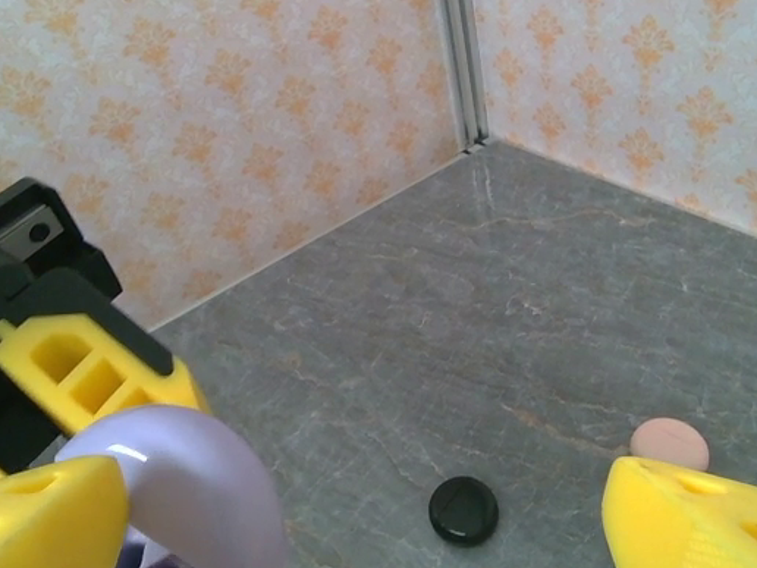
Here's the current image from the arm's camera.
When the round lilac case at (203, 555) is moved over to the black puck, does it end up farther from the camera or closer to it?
Farther

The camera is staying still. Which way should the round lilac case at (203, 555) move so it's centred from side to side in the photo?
Right

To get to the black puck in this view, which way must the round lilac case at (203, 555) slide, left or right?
Right

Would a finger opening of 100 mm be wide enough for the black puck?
Yep

